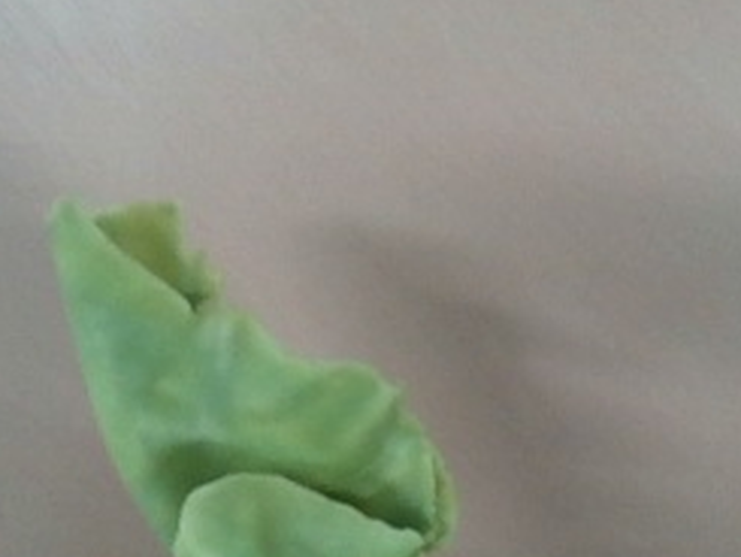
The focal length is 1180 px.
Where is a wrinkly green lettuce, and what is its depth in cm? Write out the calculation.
Pixel: (294, 488)
Opposite edges: (136, 502), (356, 363)
Span in pixels = √((356 − 136)² + (502 − 363)²) = 260 px
Real span ≈ 3.3 cm
Depth = focal length × real span ÷ span in pixels = 1180 × 3.3 ÷ 260 = 15.0 cm
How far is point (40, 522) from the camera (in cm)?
24.0
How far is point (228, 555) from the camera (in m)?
0.14
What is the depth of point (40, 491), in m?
0.24
